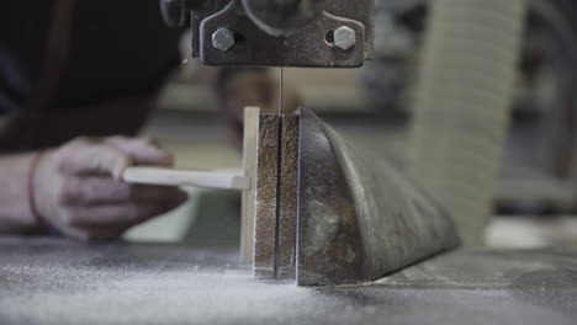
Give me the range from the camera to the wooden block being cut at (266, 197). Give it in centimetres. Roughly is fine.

~80 cm

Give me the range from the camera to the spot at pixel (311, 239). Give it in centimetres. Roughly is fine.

~78 cm

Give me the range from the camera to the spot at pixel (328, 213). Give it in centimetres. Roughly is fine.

~78 cm

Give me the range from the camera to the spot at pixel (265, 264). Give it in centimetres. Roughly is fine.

~81 cm

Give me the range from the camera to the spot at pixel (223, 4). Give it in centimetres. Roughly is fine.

~78 cm

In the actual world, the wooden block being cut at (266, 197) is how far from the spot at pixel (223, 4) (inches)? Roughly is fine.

~6 in

